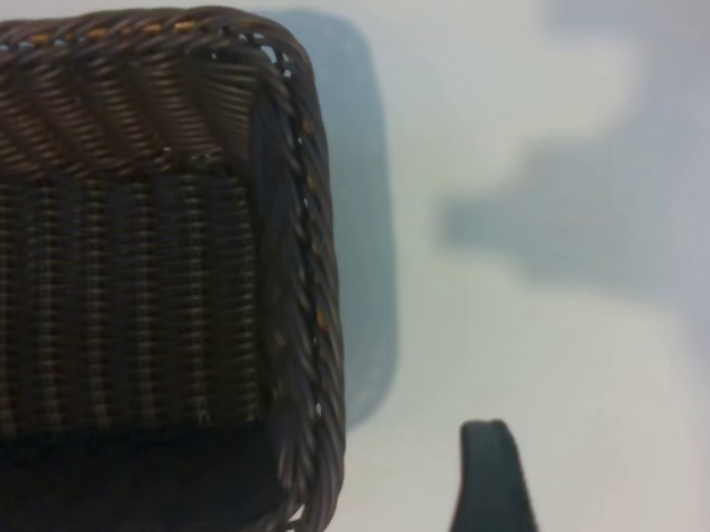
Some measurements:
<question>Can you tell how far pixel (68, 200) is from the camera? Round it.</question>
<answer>13 inches</answer>
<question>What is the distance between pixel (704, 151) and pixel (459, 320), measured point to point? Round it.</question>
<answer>7 inches</answer>
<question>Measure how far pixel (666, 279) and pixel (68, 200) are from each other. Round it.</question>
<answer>13 inches</answer>
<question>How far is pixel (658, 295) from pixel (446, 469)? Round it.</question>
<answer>6 inches</answer>
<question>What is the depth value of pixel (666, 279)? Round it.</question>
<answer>13 inches</answer>
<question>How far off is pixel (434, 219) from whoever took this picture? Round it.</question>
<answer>14 inches</answer>
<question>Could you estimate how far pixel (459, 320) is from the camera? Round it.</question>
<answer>13 inches</answer>
